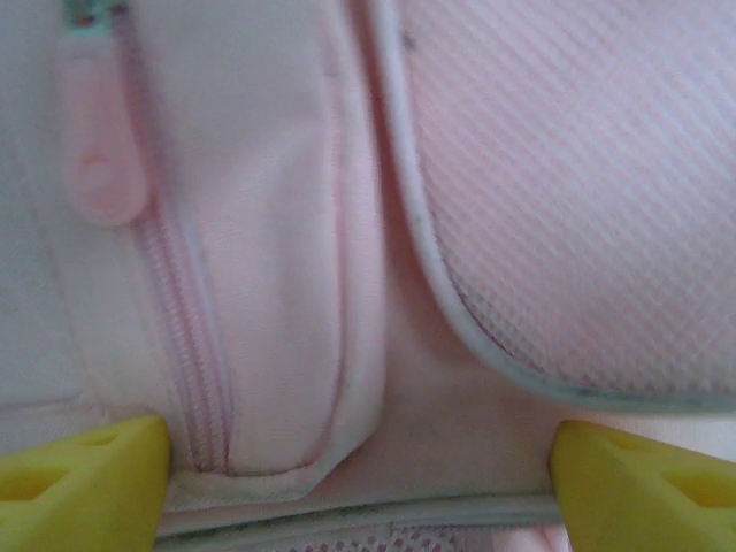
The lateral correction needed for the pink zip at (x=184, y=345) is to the left.
